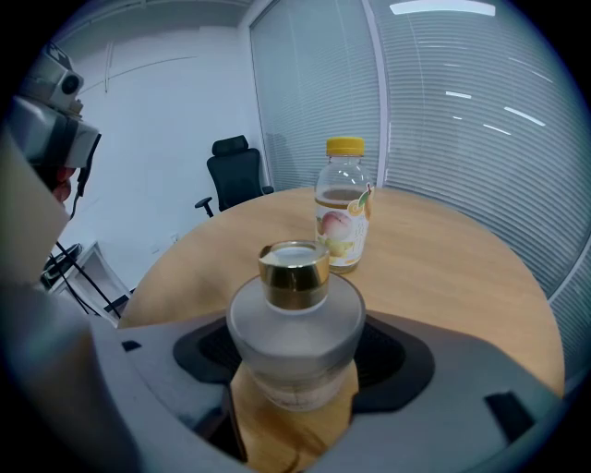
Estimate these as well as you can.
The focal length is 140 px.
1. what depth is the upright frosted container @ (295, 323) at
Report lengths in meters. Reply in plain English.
The upright frosted container @ (295, 323) sits about 0.042m away.
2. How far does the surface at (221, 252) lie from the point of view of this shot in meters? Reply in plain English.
Roughly 0.269m from the viewpoint.
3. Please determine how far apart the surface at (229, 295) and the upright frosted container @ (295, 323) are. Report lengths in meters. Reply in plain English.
Close to 0.176m.
